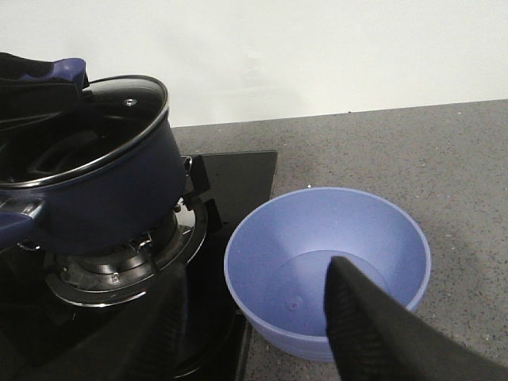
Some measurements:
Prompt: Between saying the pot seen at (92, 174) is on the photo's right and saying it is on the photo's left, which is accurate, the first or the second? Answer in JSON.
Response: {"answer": "the second"}

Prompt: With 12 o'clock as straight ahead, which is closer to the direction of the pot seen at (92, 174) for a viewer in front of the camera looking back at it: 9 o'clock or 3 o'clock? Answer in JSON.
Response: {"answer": "3 o'clock"}

